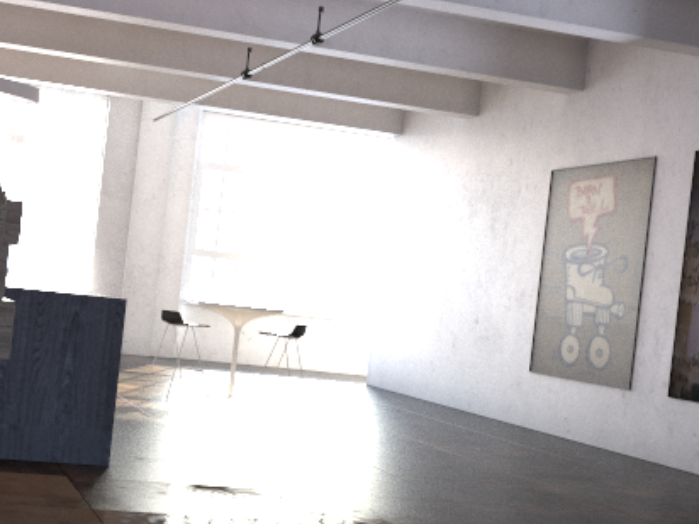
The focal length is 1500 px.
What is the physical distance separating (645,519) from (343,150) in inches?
604

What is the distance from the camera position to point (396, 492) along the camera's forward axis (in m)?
8.76

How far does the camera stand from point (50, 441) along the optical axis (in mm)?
8501

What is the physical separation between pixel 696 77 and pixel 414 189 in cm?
727

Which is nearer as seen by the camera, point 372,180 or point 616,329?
point 616,329

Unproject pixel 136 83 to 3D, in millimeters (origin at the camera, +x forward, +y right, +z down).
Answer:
(19630, -2744, -2290)

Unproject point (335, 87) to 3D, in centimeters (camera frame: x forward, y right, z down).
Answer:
(1742, -16, -200)

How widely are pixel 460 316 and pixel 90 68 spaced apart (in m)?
5.84

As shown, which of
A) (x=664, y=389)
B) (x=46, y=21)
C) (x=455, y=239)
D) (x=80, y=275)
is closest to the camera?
(x=664, y=389)

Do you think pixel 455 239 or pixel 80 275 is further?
pixel 80 275

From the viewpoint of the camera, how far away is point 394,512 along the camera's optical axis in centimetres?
786

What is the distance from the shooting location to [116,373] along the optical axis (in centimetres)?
861

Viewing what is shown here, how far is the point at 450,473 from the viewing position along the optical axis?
33.2 ft

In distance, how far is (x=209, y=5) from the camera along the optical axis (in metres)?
14.1

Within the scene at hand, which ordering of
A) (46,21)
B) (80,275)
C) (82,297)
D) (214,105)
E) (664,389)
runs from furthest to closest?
(80,275) → (214,105) → (46,21) → (664,389) → (82,297)

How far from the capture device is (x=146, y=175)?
2230 cm

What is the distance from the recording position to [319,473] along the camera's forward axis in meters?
9.31

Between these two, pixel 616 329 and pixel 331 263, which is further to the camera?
pixel 331 263

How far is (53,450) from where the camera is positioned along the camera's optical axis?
8.51m

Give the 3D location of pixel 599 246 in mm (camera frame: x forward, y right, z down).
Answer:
(14355, 2400, -145)

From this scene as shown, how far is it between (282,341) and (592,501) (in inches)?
553

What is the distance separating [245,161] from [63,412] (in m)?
14.8

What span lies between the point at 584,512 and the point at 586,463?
10.9ft
